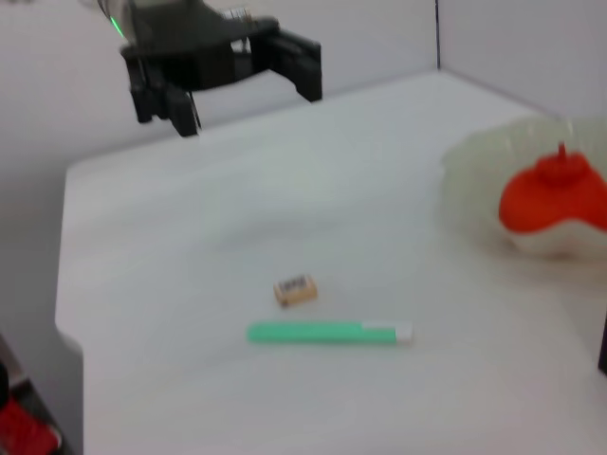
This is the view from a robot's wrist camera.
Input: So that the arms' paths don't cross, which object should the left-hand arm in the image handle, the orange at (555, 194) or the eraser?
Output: the eraser
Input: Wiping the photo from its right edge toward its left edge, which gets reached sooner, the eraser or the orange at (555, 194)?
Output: the orange
